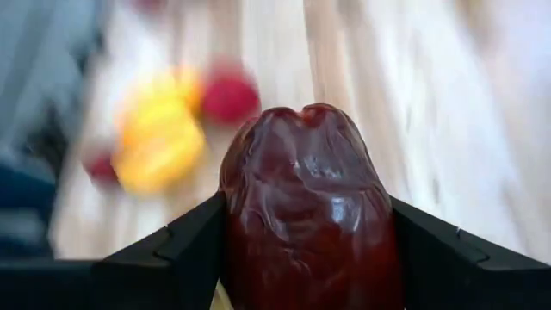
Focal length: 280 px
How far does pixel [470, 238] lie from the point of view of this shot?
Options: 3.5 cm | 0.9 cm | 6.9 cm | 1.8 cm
6.9 cm
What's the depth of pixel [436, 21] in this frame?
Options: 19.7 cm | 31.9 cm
31.9 cm
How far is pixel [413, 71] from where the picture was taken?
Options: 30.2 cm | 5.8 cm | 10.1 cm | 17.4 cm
30.2 cm
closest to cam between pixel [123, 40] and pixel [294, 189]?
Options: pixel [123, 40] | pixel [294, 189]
pixel [294, 189]
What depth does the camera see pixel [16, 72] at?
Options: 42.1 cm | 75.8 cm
42.1 cm
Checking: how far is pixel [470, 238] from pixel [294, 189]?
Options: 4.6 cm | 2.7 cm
4.6 cm
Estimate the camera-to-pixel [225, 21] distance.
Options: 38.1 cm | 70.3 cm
38.1 cm
